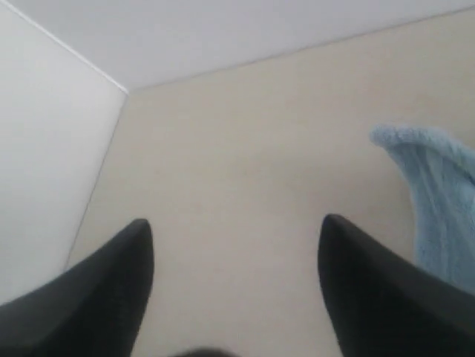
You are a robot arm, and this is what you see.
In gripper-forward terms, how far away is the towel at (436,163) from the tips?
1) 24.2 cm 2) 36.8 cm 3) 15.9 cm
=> 3)
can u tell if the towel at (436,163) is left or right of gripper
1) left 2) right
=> 2)
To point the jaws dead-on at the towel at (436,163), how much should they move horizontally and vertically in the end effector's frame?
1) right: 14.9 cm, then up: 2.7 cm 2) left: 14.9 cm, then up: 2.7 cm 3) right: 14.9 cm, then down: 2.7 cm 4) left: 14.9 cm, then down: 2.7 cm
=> 3)
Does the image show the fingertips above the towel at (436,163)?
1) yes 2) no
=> 2)
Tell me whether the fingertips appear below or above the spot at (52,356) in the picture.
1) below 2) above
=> 2)
